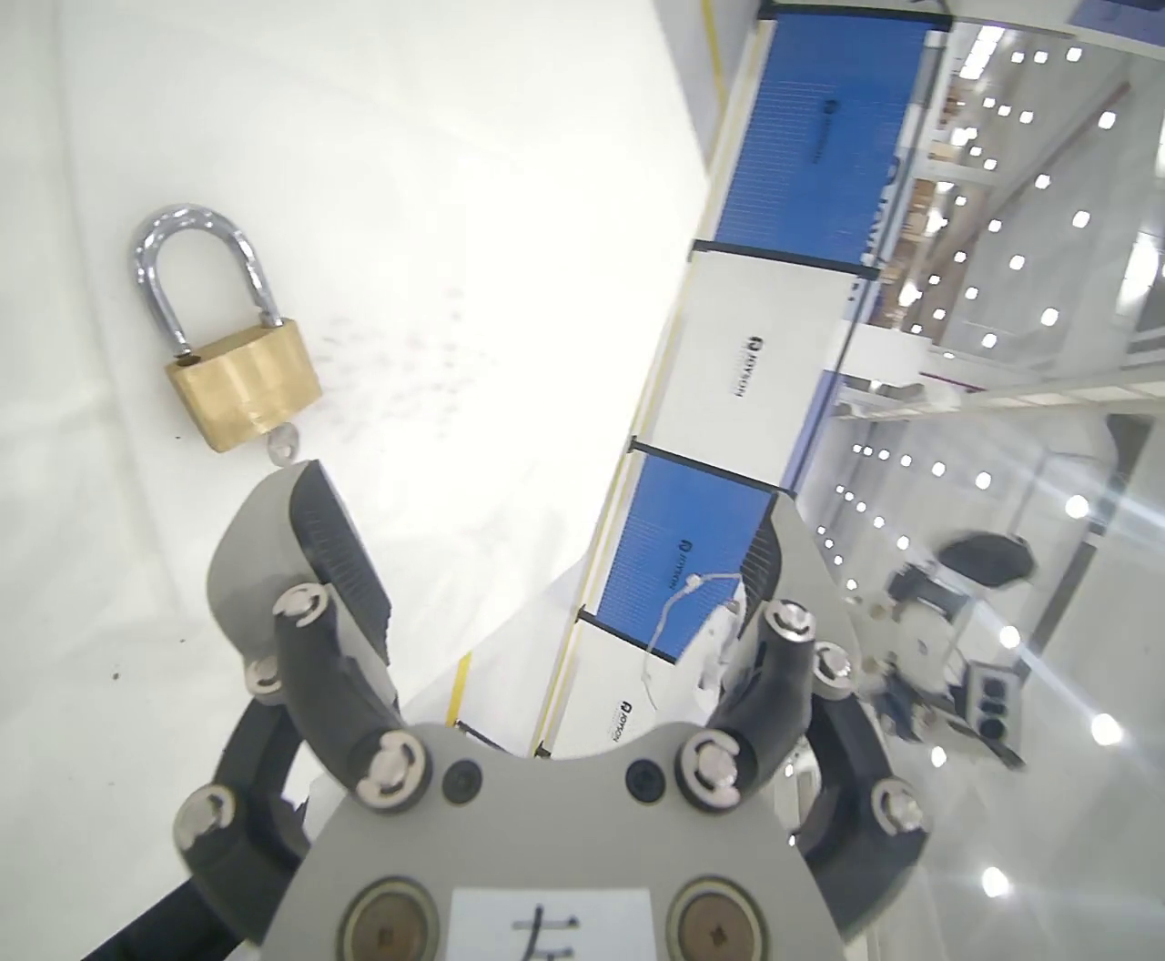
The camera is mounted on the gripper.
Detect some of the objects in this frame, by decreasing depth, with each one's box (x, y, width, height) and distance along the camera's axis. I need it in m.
white partition panel: [546, 622, 128, 137], 4.050 m
blue partition panel: [596, 454, 178, 205], 3.329 m
white partition panel: [643, 252, 210, 232], 2.882 m
blue partition panel: [714, 13, 219, 252], 2.536 m
brass padlock: [133, 205, 188, 247], 0.150 m

